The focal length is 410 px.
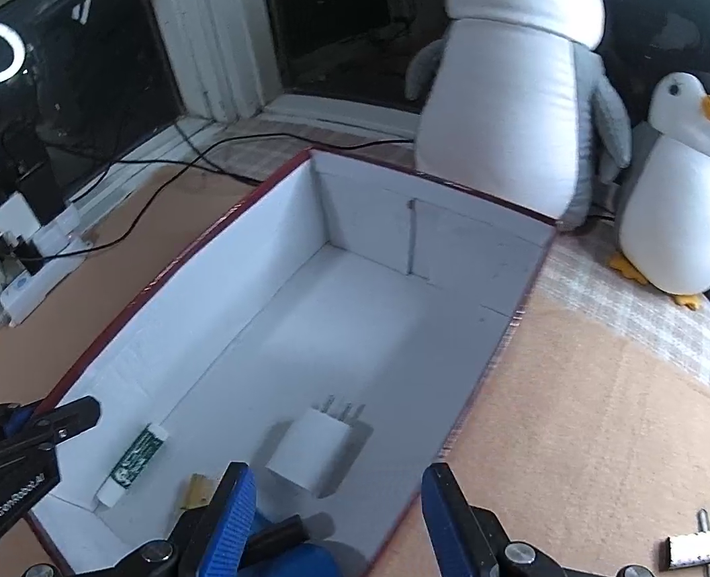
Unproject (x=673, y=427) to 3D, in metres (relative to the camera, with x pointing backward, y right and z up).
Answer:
(-0.237, 0.248, -0.092)

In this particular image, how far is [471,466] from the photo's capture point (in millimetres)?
238

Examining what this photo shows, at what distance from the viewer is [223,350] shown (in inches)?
12.13

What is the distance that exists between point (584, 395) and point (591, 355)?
38 millimetres

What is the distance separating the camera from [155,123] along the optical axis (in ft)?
1.828

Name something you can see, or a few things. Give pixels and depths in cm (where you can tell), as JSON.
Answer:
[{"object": "black cylinder", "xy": [277, 537], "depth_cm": 19.5}, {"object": "green label", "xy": [133, 463], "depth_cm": 23.6}, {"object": "small tan wooden block", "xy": [200, 491]}, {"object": "white lighter", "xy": [706, 547]}]

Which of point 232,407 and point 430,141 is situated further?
point 430,141

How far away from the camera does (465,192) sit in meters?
0.260

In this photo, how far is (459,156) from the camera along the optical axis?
1.147ft

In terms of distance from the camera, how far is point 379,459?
0.245m

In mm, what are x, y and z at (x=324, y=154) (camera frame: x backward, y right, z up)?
(-304, -22, 103)

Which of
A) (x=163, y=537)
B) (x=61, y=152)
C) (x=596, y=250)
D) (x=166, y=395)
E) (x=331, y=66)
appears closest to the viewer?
(x=163, y=537)

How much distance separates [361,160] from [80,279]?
33.4 centimetres

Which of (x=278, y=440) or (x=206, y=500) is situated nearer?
(x=206, y=500)

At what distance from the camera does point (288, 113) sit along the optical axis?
587 mm

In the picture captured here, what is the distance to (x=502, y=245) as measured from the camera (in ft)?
0.890

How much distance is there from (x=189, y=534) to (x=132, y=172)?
56.6 centimetres

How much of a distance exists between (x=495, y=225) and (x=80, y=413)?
0.910ft
